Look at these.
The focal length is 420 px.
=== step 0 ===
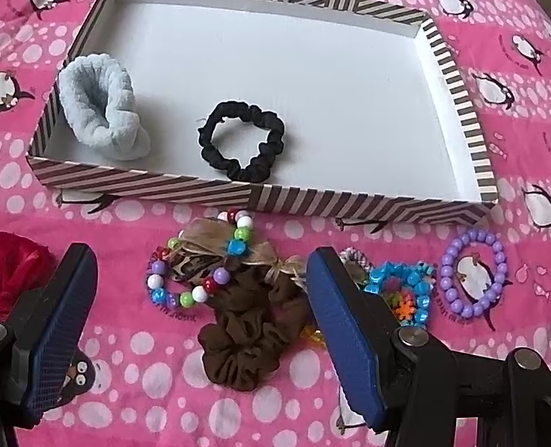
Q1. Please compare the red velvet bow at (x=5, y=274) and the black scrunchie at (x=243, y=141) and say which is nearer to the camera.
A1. The red velvet bow is closest.

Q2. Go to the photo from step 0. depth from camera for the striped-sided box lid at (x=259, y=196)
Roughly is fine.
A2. About 0.26 metres.

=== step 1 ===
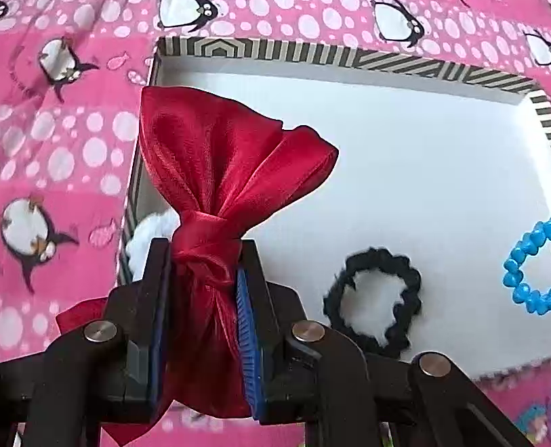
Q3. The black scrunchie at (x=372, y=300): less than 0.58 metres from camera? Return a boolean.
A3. true

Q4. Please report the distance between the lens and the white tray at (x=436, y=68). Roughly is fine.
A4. Somewhere near 0.30 metres.

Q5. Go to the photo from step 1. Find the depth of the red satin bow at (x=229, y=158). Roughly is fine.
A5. The red satin bow at (x=229, y=158) sits about 0.12 metres away.

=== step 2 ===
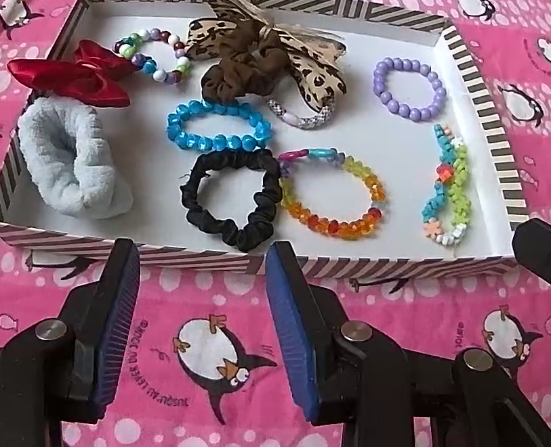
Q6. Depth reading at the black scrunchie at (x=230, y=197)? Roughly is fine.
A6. It's roughly 0.26 metres from the lens.

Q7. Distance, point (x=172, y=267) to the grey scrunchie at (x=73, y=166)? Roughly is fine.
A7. It comes to 0.08 metres.

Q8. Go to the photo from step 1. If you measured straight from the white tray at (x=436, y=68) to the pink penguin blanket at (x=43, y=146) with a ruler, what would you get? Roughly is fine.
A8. roughly 0.30 metres

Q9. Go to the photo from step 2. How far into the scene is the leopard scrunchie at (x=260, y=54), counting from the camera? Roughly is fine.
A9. It's 0.29 metres away.

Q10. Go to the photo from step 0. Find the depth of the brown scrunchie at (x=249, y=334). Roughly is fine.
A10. That's 0.23 metres.

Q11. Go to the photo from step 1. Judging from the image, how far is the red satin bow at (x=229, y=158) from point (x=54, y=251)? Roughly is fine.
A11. Best guess: 0.16 metres.

